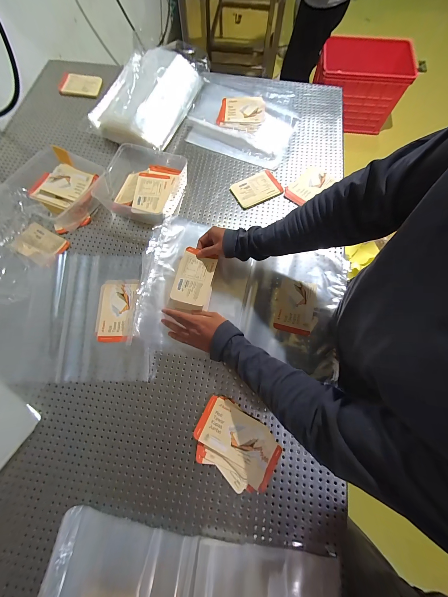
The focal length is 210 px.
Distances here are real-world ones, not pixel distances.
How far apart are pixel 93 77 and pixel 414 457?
119.0cm

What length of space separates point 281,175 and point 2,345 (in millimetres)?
814

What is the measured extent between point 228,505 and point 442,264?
506 millimetres

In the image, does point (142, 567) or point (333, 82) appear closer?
point (142, 567)

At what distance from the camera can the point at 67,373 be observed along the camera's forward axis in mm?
464

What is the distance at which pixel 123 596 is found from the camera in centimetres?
34.8

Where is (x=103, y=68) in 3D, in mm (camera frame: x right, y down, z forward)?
(-418, -801, 743)

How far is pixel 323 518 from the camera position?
389 millimetres

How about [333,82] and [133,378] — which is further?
[333,82]

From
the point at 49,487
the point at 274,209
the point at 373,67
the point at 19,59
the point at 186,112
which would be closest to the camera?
the point at 49,487

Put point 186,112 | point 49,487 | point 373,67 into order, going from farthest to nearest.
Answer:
1. point 373,67
2. point 186,112
3. point 49,487

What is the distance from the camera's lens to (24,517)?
15.49 inches

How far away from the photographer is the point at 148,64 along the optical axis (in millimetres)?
630

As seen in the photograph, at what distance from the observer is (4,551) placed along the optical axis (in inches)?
14.94

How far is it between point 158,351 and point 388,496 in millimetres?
423

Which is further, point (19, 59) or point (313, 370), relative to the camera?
point (19, 59)

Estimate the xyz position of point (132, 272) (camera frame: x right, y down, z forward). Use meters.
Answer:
(-0.230, -0.066, 0.537)

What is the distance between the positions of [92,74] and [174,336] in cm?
94.6

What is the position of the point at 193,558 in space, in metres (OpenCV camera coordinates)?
(-0.053, 0.452, 0.372)

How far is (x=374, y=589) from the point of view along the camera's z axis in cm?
38.0

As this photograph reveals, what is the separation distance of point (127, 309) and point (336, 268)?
520 millimetres

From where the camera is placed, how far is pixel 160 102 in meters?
0.670

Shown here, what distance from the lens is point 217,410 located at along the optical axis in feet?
1.444
